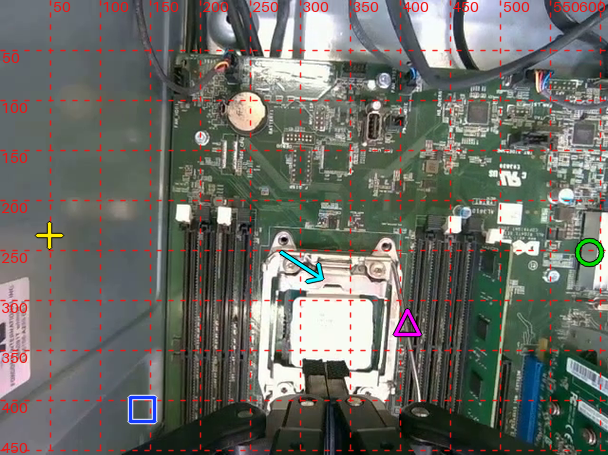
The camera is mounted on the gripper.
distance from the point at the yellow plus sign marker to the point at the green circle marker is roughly 248 mm
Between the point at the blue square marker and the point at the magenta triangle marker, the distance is 152 mm.
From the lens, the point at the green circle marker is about 200 mm away.
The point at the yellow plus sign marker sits 114 mm from the camera.
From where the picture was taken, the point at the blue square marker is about 199 mm away.
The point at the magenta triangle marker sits 210 mm from the camera.
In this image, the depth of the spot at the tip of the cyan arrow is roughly 202 mm.
